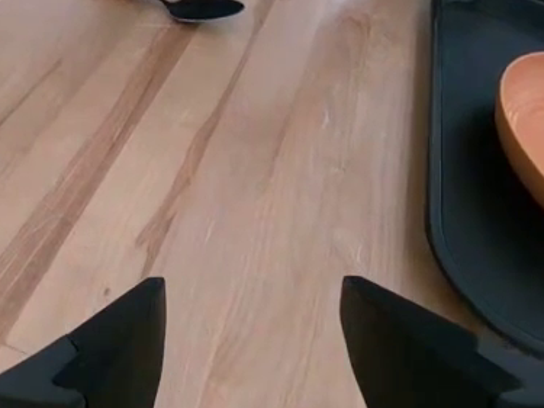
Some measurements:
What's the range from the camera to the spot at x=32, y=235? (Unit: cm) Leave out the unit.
22.3
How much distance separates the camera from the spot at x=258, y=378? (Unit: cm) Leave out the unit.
22.0
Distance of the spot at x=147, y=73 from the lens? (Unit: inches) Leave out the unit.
12.6
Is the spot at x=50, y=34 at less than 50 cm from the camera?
Yes
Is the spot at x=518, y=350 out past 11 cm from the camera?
Yes
